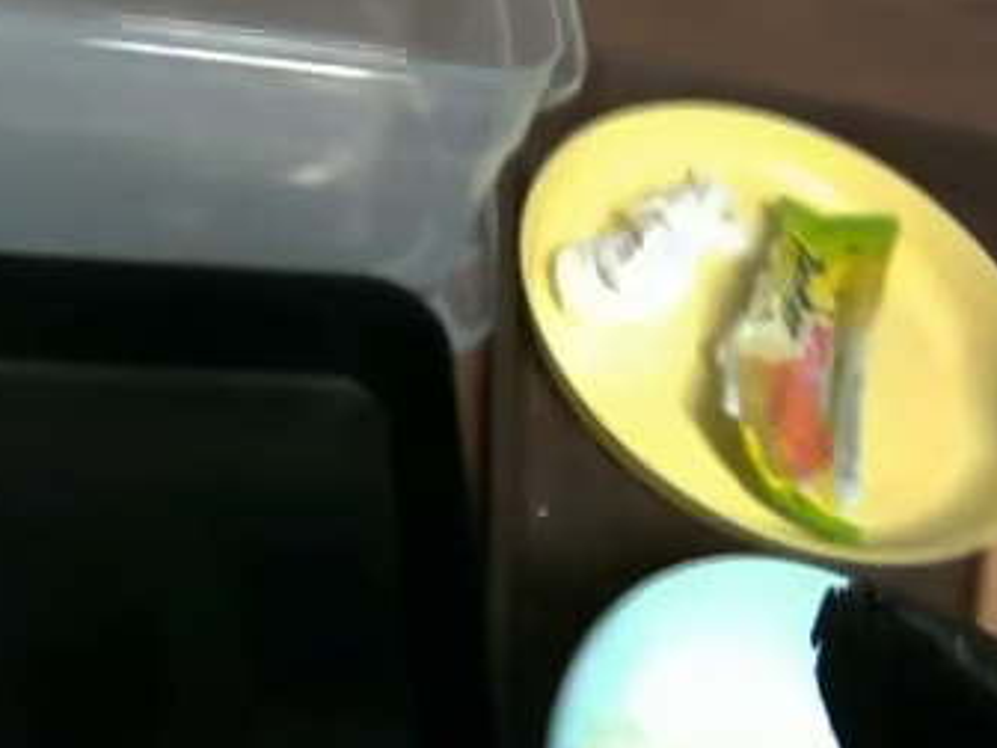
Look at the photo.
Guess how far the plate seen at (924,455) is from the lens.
313 mm
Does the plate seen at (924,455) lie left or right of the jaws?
right
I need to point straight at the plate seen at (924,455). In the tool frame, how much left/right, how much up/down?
right: 183 mm, down: 114 mm
